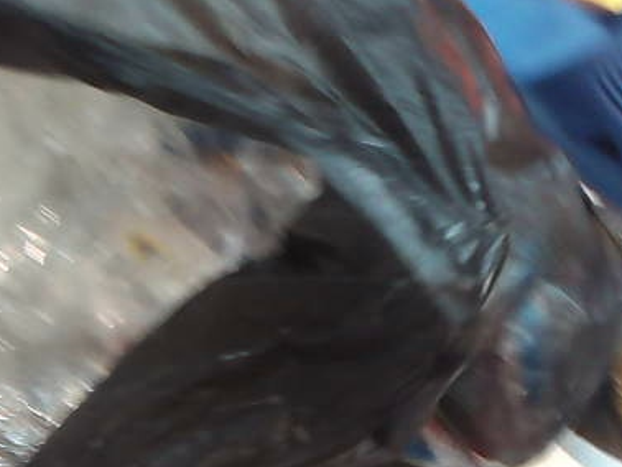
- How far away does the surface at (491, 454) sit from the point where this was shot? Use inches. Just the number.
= 11.6
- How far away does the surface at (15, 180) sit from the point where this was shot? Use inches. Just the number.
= 13.4
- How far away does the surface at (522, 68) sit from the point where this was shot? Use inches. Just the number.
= 20.2
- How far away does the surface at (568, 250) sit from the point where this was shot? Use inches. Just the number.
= 12.3
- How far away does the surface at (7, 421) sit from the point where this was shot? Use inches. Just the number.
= 12.6
